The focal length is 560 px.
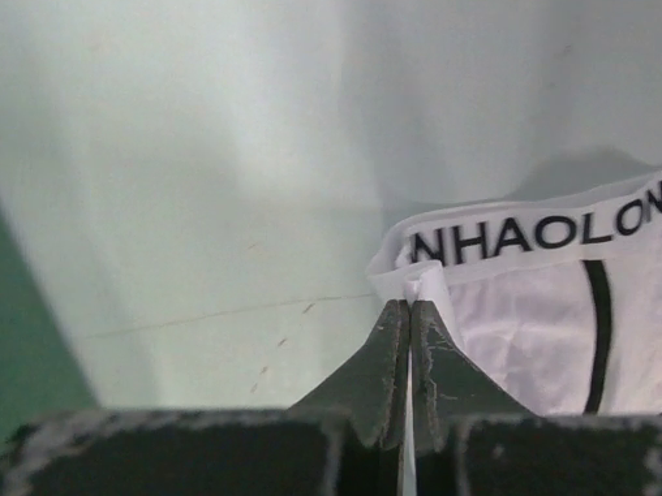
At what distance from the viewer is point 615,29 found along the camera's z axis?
22.6 cm

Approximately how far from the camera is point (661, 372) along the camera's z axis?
300 millimetres

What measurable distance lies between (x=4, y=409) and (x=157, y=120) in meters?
0.132

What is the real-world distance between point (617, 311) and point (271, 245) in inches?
7.27

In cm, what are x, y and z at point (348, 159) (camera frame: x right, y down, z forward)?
(0.8, -3.6, 22.9)

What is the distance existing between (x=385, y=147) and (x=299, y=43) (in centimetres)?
5.2

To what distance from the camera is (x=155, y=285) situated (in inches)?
9.28

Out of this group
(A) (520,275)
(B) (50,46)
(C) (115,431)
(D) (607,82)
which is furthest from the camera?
(A) (520,275)

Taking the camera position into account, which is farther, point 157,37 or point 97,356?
point 97,356

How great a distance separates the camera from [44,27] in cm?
19.7

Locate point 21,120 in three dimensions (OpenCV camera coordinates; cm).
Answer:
(-10.3, -4.3, 20.6)

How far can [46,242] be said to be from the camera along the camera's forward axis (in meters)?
0.223

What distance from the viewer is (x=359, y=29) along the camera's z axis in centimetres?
21.1

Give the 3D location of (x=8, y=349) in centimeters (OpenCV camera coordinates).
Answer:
(-12.1, 3.9, 23.5)

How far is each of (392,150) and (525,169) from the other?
6.4 cm

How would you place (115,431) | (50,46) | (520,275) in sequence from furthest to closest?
(520,275) > (50,46) > (115,431)

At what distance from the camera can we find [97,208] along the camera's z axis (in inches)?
8.70

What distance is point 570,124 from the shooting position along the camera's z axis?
239mm

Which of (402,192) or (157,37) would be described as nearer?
(157,37)

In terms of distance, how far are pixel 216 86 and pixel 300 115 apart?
3.1cm

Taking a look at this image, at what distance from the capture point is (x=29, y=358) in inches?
9.36

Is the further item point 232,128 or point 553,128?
point 553,128

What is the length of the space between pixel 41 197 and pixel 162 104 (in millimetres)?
54
